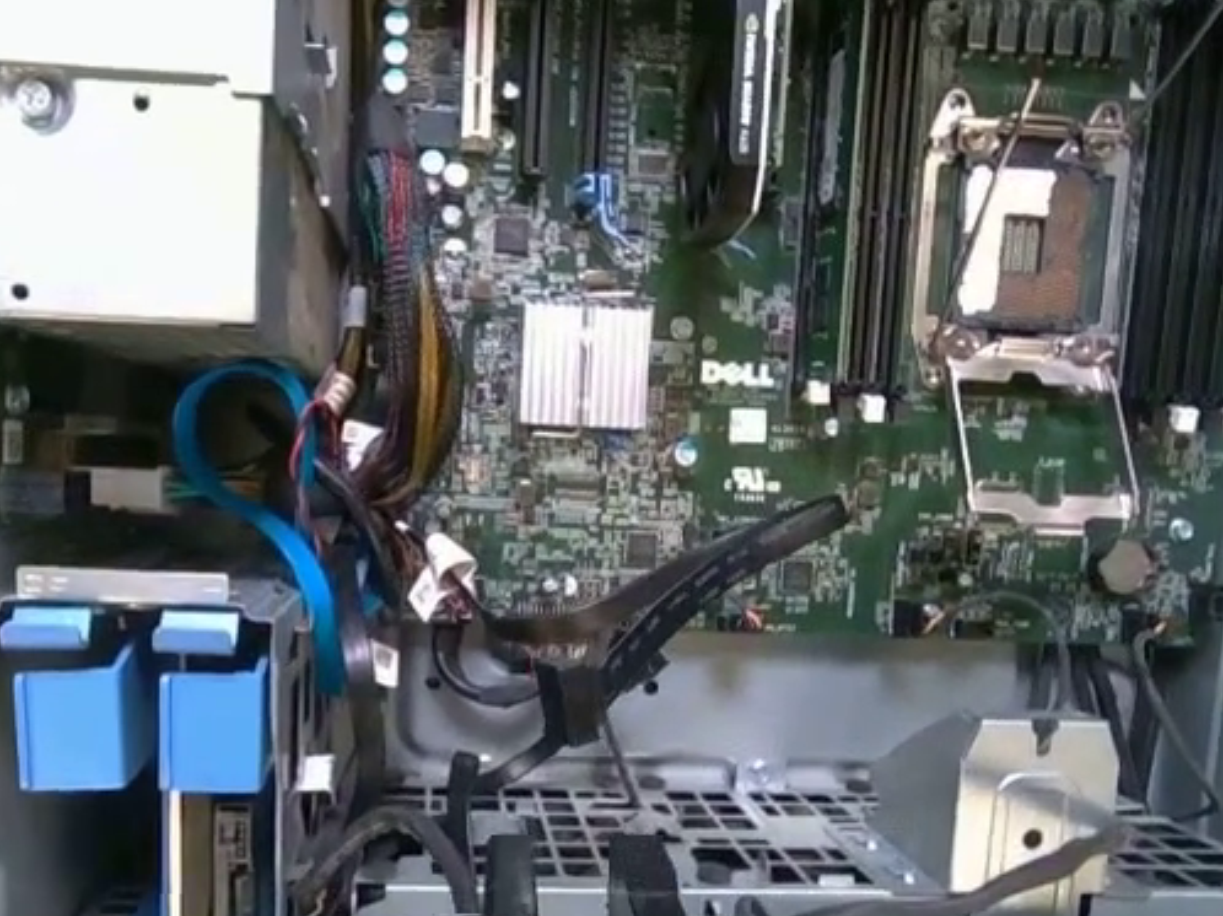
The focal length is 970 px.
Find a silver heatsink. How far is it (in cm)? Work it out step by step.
Location: (588, 367)
Edges: (519, 362), (649, 368)
Size in the image = √((649 − 519)² + (368 − 362)²) = 130 px
True size ≈ 4.4 cm
Depth = focal length × true size / size in the image = 970 × 4.4 / 130 = 32.8 cm
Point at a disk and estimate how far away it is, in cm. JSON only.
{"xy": [217, 868], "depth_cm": 21.6}
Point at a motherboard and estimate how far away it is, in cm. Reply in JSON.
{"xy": [688, 462], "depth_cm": 33.6}
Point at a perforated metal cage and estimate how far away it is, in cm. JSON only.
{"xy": [811, 836], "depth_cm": 32.4}
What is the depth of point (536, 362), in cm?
32.7
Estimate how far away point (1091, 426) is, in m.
0.351
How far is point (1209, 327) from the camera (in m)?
0.343
